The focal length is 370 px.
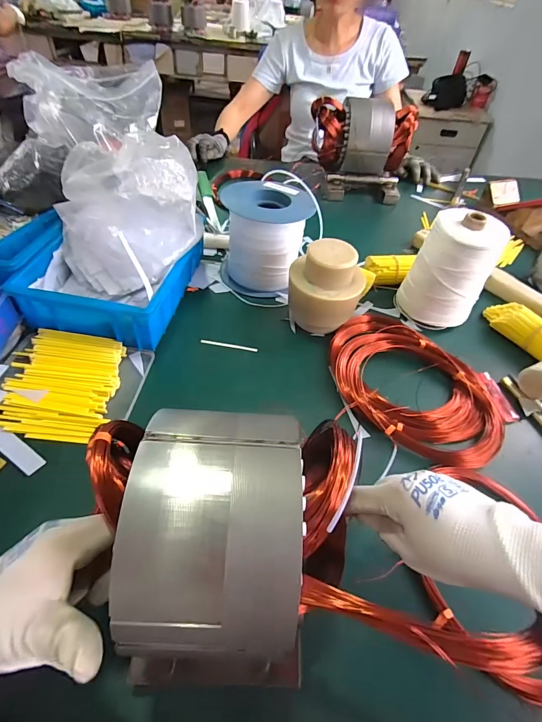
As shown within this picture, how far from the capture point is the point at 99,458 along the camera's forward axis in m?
0.247

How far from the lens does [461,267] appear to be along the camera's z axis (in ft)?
1.723

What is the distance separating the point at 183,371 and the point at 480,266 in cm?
45.7

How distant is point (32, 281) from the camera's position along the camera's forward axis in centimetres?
50.3

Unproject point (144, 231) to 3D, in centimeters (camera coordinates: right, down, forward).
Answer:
(-17.1, -17.6, 49.3)

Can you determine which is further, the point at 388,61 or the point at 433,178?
the point at 388,61

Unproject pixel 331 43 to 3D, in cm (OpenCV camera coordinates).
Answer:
(18.0, -95.3, 108.5)

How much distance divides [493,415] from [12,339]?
0.668 meters

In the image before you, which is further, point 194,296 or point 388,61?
point 388,61

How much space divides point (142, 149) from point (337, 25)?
968 millimetres

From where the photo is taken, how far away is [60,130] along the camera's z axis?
0.568 metres

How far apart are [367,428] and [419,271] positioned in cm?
27.8

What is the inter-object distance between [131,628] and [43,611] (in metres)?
0.057

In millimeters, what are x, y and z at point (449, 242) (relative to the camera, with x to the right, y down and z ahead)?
(249, -165, 513)

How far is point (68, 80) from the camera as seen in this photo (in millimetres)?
560

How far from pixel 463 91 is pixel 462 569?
9.257 feet

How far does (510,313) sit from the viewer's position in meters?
0.607

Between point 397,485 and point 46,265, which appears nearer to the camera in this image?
point 397,485

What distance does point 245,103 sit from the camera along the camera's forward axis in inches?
47.73

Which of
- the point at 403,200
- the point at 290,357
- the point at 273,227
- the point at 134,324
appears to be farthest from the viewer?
the point at 403,200

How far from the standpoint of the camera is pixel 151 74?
2.018ft

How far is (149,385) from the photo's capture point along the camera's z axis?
49.1 centimetres

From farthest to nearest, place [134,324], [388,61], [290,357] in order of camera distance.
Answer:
[388,61] → [290,357] → [134,324]
